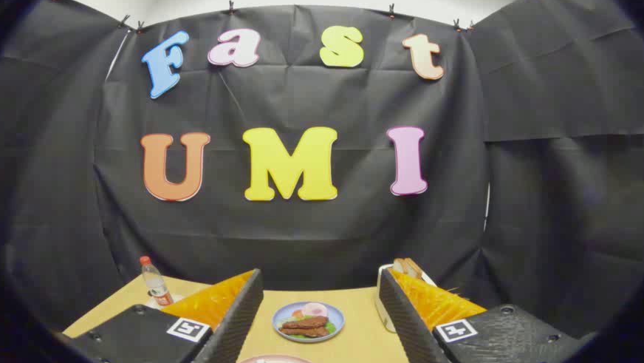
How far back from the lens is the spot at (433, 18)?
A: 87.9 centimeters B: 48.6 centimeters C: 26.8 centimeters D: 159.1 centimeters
A: 87.9 centimeters
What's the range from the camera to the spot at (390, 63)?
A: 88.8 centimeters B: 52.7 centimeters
A: 88.8 centimeters
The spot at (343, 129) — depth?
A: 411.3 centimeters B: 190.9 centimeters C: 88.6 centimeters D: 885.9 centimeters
C: 88.6 centimeters
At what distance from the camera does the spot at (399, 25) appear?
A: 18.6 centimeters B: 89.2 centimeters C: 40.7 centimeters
B: 89.2 centimeters
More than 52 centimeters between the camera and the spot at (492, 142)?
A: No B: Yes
B: Yes
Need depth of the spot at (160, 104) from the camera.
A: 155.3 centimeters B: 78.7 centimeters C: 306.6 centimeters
B: 78.7 centimeters
